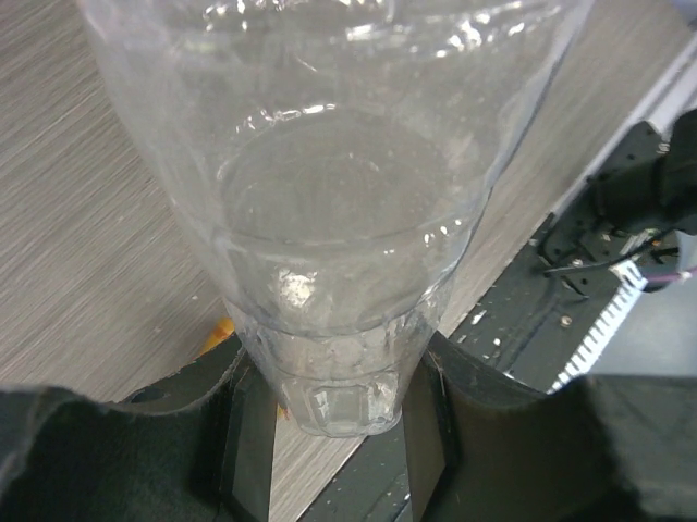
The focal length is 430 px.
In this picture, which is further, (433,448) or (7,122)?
(7,122)

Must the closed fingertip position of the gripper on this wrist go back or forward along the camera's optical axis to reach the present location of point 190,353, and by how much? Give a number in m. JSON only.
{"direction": "forward", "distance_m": 0.162}

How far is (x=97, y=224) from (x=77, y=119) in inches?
3.11

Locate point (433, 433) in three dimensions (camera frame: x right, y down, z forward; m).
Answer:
(0.016, 0.033, 0.082)

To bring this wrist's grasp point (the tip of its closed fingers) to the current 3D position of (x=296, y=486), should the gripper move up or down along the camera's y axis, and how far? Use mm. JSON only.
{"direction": "down", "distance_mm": 151}

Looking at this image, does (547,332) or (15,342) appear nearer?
(15,342)

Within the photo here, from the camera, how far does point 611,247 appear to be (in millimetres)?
411

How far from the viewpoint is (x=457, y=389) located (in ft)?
0.25

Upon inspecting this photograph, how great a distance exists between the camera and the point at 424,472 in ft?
0.32

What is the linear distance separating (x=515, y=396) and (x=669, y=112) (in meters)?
0.55

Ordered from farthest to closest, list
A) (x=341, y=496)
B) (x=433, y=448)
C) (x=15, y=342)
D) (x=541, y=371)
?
(x=541, y=371) → (x=341, y=496) → (x=15, y=342) → (x=433, y=448)

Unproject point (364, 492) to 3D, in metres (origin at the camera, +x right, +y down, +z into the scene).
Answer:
(0.012, 0.180, 0.335)

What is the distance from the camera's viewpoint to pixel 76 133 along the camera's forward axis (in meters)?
0.31

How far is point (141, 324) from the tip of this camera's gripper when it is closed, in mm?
215

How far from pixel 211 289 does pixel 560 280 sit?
31.4 cm

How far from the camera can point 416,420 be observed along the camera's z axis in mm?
104

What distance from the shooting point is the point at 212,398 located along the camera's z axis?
74 mm

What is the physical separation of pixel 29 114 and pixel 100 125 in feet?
0.15

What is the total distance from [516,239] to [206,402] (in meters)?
0.38

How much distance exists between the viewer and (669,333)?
43.3cm

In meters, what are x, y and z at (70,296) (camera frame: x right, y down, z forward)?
(-0.194, 0.023, 0.295)

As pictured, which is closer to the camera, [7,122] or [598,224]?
[7,122]

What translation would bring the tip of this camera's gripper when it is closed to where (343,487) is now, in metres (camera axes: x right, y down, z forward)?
(-0.001, 0.157, 0.182)

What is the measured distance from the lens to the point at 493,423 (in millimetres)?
52

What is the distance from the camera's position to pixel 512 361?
0.38 metres

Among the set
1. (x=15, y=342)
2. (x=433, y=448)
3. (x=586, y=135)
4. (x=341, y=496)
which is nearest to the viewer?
(x=433, y=448)
